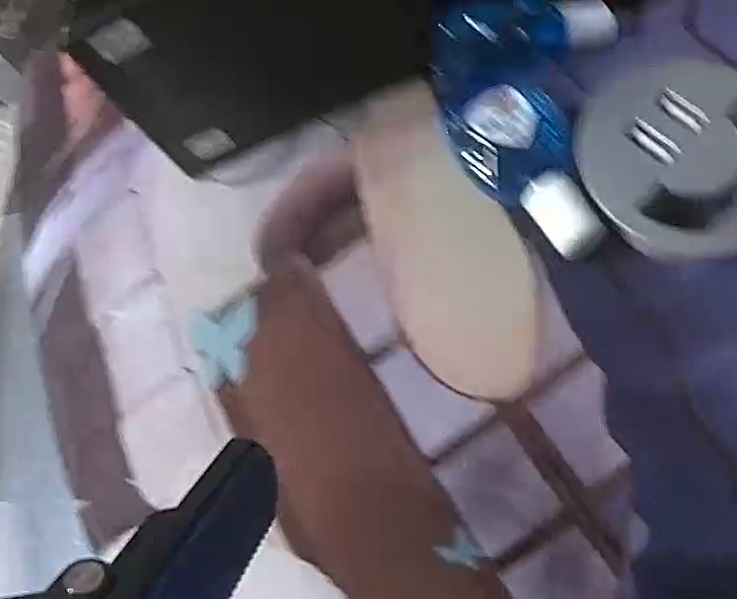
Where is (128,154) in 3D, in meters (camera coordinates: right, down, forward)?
(-0.096, -0.053, 0.225)

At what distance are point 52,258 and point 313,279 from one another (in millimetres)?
119

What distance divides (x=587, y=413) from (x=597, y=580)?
4.1cm

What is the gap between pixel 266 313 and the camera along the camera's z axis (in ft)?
0.590

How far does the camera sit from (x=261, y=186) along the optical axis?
19.6cm

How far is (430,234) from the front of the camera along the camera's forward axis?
0.171m

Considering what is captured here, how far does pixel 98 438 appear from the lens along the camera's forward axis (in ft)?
0.613

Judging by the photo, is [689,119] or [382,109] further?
[382,109]

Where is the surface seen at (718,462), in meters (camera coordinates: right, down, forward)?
(0.080, 0.040, 0.126)

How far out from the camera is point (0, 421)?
208mm

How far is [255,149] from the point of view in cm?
20.2

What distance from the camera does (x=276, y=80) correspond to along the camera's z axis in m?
0.171

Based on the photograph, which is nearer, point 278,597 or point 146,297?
point 278,597

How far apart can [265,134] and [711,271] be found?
0.458 ft

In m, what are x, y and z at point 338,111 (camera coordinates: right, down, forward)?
(-0.011, -0.060, 0.196)

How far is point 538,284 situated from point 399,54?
79 millimetres

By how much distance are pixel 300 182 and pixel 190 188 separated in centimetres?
4.4

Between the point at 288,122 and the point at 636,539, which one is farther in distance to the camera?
the point at 288,122

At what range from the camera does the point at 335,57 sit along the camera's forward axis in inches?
6.65

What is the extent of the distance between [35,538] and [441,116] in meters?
0.198

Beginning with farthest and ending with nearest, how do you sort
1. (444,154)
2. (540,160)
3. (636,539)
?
(444,154), (540,160), (636,539)

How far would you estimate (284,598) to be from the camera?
0.151m

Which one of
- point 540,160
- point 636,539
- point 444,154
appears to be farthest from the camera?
point 444,154
